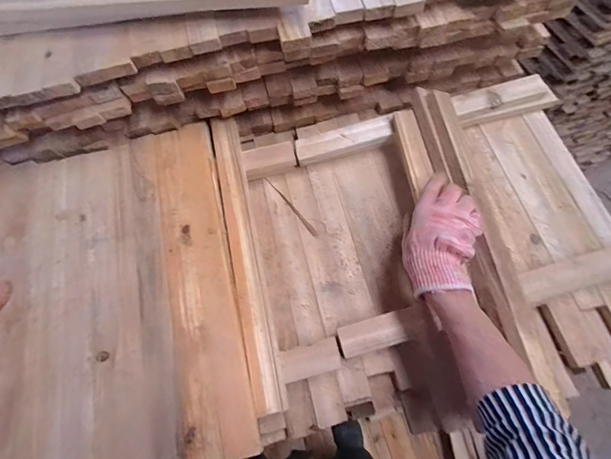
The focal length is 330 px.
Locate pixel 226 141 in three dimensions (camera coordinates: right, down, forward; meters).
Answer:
(-0.139, -0.153, 0.585)

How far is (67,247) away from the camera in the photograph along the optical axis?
0.502 metres

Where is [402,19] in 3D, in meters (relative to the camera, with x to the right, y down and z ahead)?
(0.148, -0.318, 0.508)

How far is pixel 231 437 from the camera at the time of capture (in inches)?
15.53

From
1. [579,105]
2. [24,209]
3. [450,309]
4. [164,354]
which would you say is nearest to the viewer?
[450,309]

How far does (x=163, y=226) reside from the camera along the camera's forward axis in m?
0.505

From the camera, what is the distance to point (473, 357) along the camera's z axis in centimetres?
34.9

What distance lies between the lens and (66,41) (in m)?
0.498

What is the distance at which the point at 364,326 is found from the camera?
1.546ft

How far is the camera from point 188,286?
0.468 metres

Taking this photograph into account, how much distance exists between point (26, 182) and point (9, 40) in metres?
0.214

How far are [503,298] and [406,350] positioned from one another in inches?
5.85

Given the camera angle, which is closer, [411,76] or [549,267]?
[549,267]

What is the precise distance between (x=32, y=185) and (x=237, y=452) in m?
0.526

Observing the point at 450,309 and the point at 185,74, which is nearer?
the point at 450,309

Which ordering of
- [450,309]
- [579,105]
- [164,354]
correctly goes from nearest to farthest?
1. [450,309]
2. [164,354]
3. [579,105]

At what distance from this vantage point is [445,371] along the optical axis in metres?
0.475

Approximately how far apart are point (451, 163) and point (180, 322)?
456 mm

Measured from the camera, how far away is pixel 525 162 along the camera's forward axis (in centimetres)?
60.0

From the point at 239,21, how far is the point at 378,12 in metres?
0.201

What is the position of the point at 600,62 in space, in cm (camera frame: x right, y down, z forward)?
(118.1, -66.6, 133.7)

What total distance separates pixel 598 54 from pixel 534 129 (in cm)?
108.2

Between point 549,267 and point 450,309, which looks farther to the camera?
point 549,267
